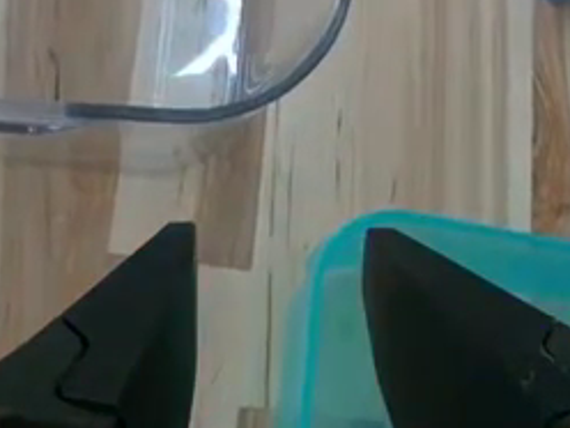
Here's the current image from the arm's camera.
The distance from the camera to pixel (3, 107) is 231 mm.
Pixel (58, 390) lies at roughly 61 mm from the camera.
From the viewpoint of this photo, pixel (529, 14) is 270 mm away.
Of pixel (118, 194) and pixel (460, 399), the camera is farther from pixel (118, 194).
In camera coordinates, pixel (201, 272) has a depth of 237 mm.
